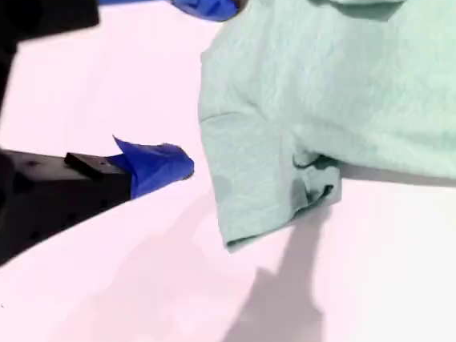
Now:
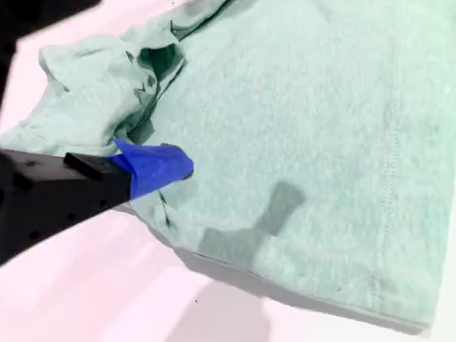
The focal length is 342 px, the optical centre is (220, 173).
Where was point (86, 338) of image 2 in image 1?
[344, 329]
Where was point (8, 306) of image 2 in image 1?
[219, 273]
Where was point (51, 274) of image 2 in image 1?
[266, 242]
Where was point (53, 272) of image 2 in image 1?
[268, 241]
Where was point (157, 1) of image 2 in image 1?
out of view
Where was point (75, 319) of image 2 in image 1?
[319, 303]
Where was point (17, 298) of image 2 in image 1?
[227, 265]
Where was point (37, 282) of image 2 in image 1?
[249, 250]
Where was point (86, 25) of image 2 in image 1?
out of view
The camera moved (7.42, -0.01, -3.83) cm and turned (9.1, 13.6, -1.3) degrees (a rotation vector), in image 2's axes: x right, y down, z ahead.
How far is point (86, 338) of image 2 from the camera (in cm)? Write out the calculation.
Match in image 1: (344, 329)
Lens distortion: too large to triangulate
Depth by eye ≈ 16.1 cm
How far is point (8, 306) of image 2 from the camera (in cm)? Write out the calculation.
Match in image 1: (219, 273)
Lens distortion: too large to triangulate
Depth by eye ≈ 19.3 cm
